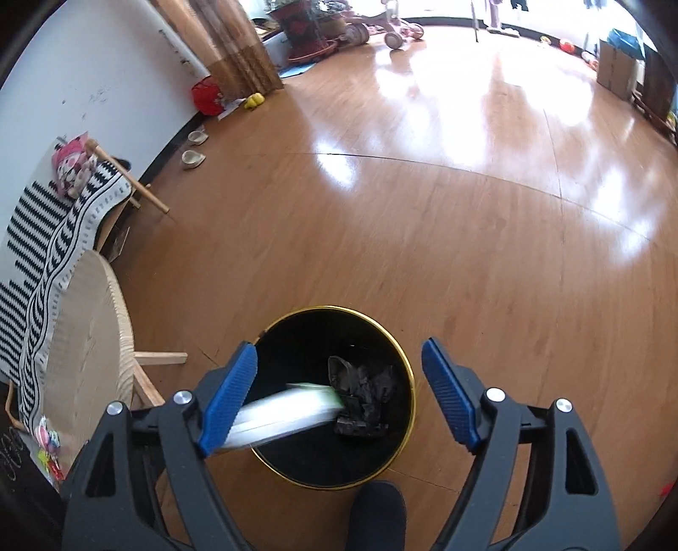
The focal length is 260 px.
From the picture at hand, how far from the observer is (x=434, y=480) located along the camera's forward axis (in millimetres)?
386

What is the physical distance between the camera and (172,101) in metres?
1.403

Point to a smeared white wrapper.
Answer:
[284,413]

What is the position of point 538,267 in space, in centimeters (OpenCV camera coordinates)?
(47.8, -2.7, 49.4)

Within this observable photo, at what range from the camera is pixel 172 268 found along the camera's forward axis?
929mm

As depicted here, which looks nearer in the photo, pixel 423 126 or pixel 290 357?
pixel 290 357

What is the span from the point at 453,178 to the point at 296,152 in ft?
2.050

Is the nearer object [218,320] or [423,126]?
[218,320]

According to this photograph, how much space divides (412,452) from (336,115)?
1.243 metres

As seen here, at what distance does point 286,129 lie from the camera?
3.561 ft

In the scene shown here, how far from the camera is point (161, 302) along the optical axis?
34.19 inches

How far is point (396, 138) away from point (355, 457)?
942mm

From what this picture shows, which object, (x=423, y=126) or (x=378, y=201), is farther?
(x=423, y=126)

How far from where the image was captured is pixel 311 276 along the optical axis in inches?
26.88

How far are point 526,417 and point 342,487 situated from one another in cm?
27.0

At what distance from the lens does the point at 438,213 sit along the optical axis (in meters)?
0.641

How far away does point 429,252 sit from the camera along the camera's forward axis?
1.986ft

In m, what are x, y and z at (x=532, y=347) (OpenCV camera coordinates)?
(0.413, 0.150, 0.433)
